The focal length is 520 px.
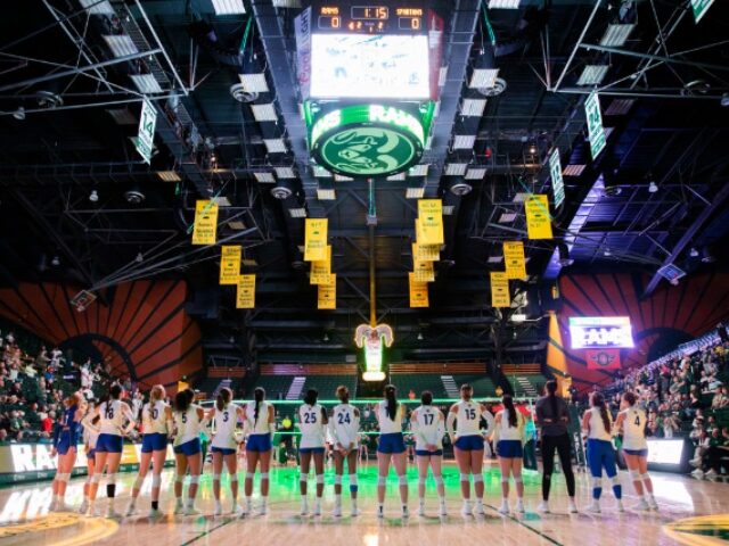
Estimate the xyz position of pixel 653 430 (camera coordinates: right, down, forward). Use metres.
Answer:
(9.62, 5.26, 17.25)

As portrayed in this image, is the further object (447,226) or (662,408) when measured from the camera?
(447,226)

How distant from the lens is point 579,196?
68.7 feet

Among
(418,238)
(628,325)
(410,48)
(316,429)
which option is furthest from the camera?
(628,325)

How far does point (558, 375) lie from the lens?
30281mm

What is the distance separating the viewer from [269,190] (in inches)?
836

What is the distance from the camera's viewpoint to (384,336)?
26.0m

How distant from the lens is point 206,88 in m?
15.6

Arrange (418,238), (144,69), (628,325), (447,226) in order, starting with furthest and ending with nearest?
(628,325) > (447,226) > (418,238) > (144,69)

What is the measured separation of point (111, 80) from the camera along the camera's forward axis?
14.5 m

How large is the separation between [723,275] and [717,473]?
707 inches

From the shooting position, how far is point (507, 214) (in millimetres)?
20734

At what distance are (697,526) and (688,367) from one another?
42.1ft

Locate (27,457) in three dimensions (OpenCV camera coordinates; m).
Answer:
(-9.05, 4.98, 13.91)

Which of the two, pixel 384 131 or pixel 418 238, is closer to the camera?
pixel 384 131

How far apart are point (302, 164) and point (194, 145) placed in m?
3.62

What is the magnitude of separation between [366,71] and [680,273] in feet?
66.6

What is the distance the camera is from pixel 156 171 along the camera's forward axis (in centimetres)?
1745

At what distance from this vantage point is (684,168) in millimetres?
19734

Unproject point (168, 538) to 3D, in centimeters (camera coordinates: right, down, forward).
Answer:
(-231, 313, 609)

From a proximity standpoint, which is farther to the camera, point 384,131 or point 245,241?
point 245,241

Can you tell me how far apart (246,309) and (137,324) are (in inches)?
235

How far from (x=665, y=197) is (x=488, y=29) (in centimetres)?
1370
